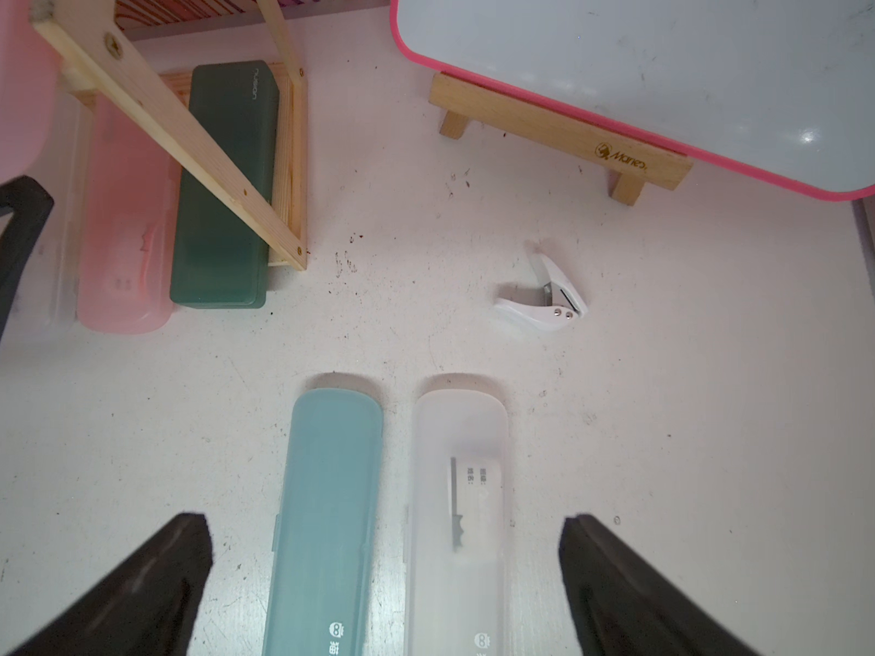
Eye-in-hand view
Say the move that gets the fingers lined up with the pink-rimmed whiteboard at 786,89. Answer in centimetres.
Right 23.9cm and up 10.9cm.
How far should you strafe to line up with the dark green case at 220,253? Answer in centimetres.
Left 13.8cm.
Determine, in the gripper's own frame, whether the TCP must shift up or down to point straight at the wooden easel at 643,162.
Up.
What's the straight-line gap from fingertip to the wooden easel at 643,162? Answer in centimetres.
29.3cm.
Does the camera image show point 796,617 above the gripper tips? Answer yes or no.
No.
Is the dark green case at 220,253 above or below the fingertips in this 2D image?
Above.
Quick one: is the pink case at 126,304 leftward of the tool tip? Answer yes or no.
Yes.
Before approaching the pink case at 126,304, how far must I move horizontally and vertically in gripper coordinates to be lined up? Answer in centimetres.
Left 22.2cm and down 3.2cm.
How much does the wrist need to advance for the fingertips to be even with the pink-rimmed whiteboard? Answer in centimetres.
20.0cm.
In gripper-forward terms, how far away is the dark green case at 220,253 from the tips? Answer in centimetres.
22.2cm.
